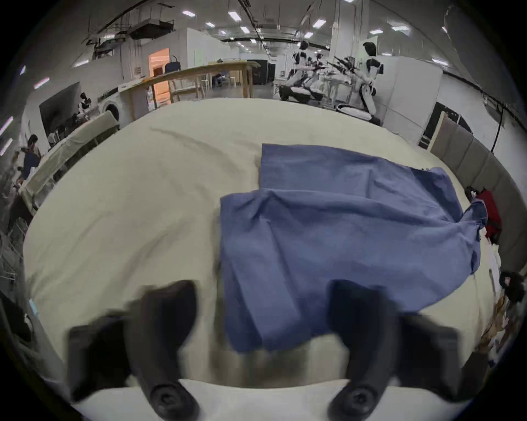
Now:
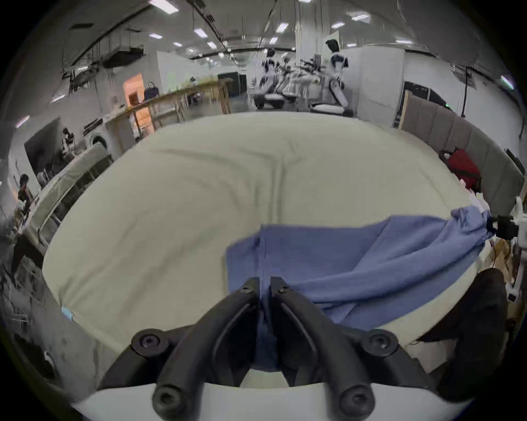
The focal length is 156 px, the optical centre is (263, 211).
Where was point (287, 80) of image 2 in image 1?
[317, 76]
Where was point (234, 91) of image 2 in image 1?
[260, 79]
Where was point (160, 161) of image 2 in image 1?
[149, 143]
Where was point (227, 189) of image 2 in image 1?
[211, 206]
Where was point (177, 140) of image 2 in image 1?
[179, 119]
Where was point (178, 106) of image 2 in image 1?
[199, 84]
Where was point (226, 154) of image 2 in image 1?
[227, 146]
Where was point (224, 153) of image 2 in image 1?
[226, 143]
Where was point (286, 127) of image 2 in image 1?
[313, 123]
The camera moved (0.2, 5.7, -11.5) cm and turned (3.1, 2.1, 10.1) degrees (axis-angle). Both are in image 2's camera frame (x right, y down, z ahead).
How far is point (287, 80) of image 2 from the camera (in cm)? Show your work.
Match in image 1: (317, 76)
Lens distortion: too large to triangulate
Depth: about 345.5 cm
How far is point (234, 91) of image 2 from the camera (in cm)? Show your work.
Match in image 1: (260, 79)
Lens distortion: too large to triangulate
Depth: about 596.5 cm
